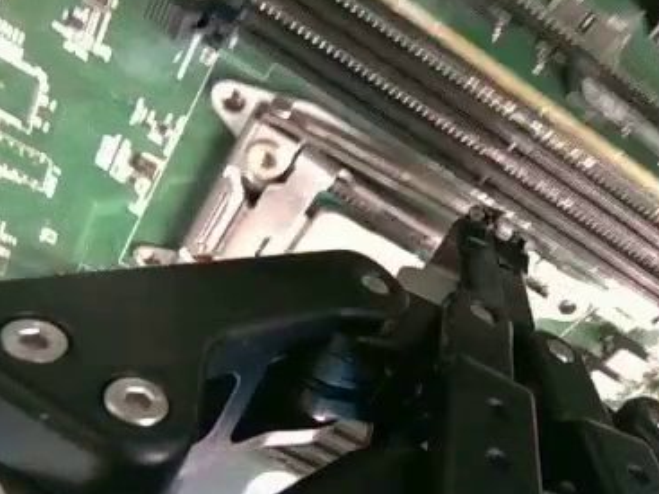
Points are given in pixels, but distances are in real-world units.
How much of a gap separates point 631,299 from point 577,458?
8.9 cm

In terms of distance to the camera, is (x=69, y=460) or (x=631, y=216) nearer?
(x=69, y=460)

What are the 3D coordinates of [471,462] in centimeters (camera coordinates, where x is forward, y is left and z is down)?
(7.7, -1.6, 2.4)

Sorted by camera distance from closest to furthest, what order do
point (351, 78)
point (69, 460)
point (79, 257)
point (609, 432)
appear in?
1. point (69, 460)
2. point (609, 432)
3. point (351, 78)
4. point (79, 257)

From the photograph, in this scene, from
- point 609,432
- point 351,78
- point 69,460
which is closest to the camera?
point 69,460

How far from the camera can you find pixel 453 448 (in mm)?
78

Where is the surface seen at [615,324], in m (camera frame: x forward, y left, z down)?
(0.174, -0.073, 0.020)

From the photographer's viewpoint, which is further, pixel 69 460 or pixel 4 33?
pixel 4 33

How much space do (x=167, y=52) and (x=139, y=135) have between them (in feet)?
0.076

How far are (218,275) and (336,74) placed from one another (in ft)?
0.212

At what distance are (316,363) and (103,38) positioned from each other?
93 mm

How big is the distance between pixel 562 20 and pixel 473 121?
26mm

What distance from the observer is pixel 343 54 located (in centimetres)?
14.6

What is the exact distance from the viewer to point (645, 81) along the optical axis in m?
0.137

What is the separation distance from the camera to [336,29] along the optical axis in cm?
14.2

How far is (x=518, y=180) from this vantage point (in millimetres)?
155

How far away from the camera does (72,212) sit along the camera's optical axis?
0.630 feet

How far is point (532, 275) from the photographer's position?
0.168 meters

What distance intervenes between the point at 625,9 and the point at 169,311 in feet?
0.328

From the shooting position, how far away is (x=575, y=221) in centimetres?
15.8

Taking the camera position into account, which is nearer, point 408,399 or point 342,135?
point 408,399

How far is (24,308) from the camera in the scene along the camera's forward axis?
0.080 meters

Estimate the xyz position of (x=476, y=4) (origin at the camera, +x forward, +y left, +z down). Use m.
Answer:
(0.124, -0.026, -0.042)
